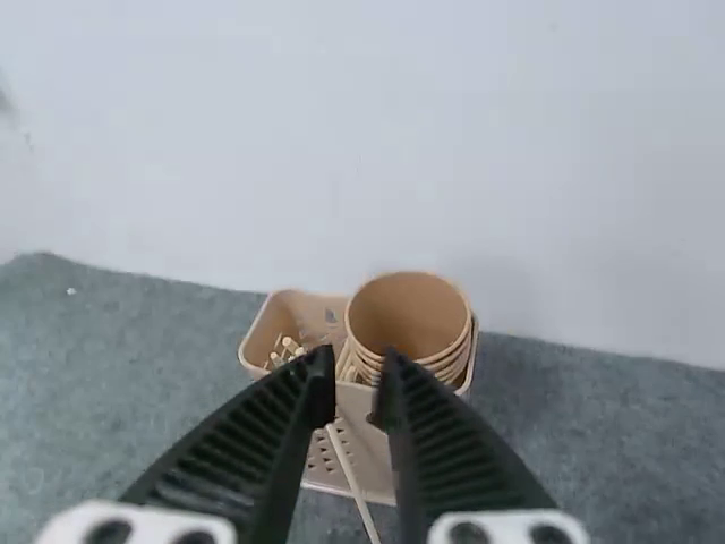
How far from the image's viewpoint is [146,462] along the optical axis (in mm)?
448

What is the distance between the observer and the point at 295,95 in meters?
0.417

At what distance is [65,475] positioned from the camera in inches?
17.50

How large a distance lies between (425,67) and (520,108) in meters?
0.075

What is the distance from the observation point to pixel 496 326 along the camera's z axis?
0.519 meters

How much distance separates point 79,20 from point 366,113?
254 mm

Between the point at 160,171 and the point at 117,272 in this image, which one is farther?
the point at 117,272

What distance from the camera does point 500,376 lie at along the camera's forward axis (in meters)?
0.480

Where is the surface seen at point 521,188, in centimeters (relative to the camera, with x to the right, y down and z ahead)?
(11.9, -6.8, 41.4)

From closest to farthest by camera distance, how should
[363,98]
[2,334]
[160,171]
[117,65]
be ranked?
[363,98]
[117,65]
[160,171]
[2,334]

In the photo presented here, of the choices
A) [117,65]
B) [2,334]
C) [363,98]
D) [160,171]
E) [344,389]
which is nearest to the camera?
[344,389]

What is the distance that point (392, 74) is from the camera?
1.251 ft

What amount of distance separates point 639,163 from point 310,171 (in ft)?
0.873

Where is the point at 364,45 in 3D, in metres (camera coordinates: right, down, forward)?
(-0.007, -0.165, 0.373)

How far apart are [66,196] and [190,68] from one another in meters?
0.266

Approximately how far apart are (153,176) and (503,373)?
399mm

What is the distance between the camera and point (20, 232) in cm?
65.9

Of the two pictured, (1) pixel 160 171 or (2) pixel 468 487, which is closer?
(2) pixel 468 487

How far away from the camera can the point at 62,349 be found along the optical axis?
21.94 inches

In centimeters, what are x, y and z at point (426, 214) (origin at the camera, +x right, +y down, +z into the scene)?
(4.7, -5.2, 45.6)

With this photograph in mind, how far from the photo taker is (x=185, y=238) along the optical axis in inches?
22.42

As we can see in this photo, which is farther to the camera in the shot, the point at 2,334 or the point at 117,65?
the point at 2,334

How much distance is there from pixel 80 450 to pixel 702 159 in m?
0.561
